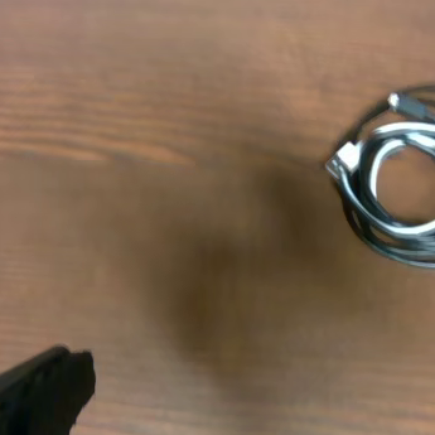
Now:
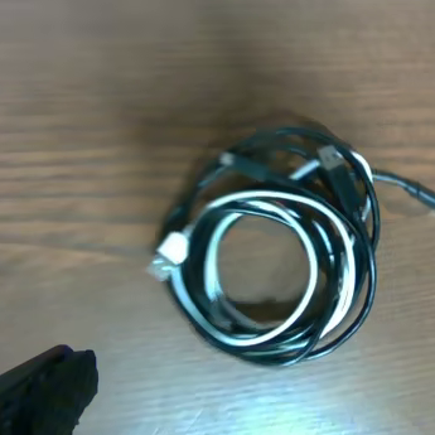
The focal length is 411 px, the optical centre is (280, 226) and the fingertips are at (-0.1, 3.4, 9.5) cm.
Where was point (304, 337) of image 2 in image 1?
out of view
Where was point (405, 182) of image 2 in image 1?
out of view
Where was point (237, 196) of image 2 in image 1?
[402, 126]
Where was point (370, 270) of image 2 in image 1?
out of view
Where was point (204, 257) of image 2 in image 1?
[370, 170]
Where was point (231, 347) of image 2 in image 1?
[388, 234]
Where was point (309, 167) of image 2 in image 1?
out of view
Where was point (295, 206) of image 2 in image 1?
out of view
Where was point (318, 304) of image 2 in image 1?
out of view
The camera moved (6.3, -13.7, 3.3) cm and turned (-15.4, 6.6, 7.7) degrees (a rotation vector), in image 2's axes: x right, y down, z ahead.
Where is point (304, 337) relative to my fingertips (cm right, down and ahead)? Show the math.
Match in image 1: out of view, so can't triangulate
Estimated depth ≈ 22.6 cm
Right of the camera = (x − centre x) × depth / focal length = (304 − 280) × 22.6 / 411 = 1.3 cm
Down from the camera = (y − centre y) × depth / focal length = (337 − 226) × 22.6 / 411 = 6.1 cm
Offset = (right, down, depth) − fingertips = (1.3, 6.1, 22.6) − (-0.1, 3.4, 9.5) = (1.4, 2.7, 13.1) cm
Between the fingers? no
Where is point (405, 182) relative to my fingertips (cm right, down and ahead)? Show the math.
Match in image 1: out of view, so can't triangulate
Estimated depth ≈ 26.5 cm
Right of the camera = (x − centre x) × depth / focal length = (405 − 280) × 26.5 / 411 = 8.1 cm
Down from the camera = (y − centre y) × depth / focal length = (182 − 226) × 26.5 / 411 = -2.8 cm
Offset = (right, down, depth) − fingertips = (8.1, -2.8, 26.5) − (-0.1, 3.4, 9.5) = (8.2, -6.2, 17.0) cm
Between the fingers? no
